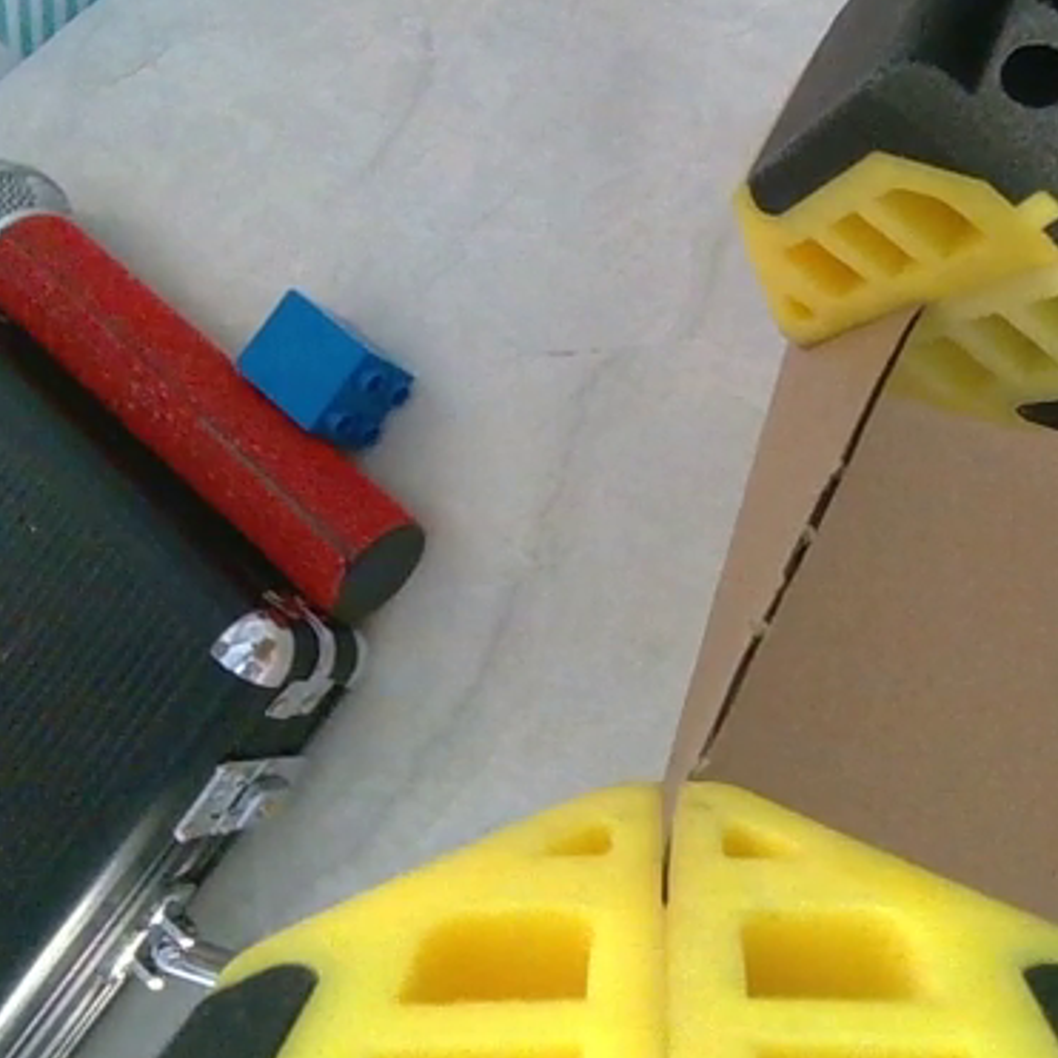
Operator: Distance of the small blue block from the lens?
A) 119 centimeters B) 19 centimeters C) 35 centimeters D) 65 centimeters
Robot: C
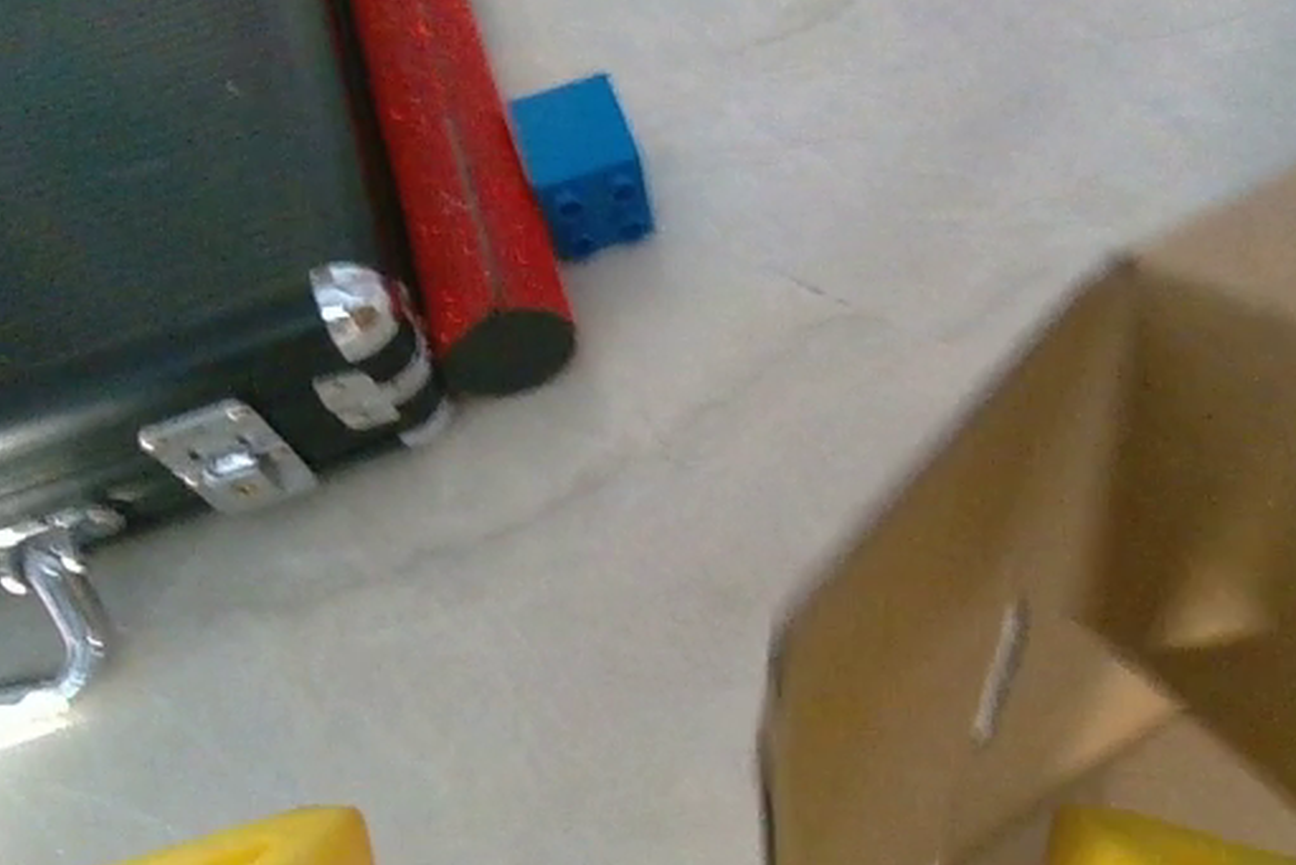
Operator: Distance of the small blue block from the lens?
A) 28 centimeters B) 17 centimeters
Robot: A
